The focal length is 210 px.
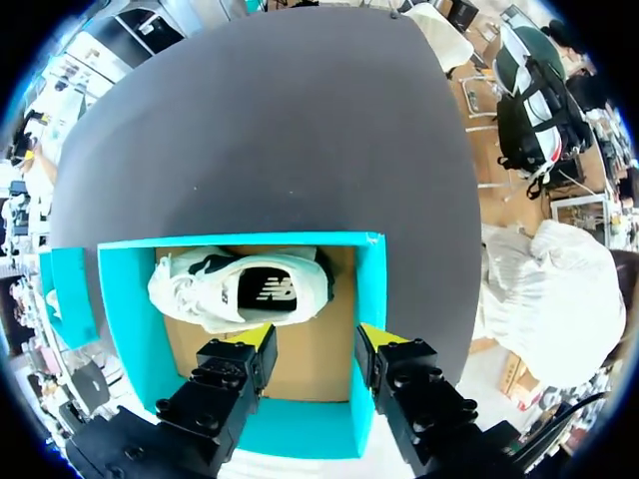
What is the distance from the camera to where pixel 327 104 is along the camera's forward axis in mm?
297

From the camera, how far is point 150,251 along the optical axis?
29.8 centimetres

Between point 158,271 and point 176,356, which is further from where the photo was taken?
point 176,356

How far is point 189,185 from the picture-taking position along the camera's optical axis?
31.1 cm

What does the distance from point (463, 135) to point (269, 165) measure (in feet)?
1.183

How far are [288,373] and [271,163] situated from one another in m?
0.343

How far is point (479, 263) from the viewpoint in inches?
11.56

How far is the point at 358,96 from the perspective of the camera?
0.295 metres

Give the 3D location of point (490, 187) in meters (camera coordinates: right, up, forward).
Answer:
(1.135, 0.377, 1.002)

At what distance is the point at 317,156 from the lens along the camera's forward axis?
0.986 feet

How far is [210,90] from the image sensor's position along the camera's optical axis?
305 mm

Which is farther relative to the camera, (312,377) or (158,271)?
(312,377)

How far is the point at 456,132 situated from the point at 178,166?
52.2cm

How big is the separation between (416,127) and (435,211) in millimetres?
149

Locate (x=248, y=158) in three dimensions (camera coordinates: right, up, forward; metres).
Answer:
(-0.111, 0.138, 0.305)

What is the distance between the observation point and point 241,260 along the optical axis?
0.720 feet

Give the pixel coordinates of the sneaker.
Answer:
(241, 289)

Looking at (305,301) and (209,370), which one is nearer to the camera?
(209,370)

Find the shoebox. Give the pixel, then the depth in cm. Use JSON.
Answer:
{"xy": [231, 240], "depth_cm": 16.6}
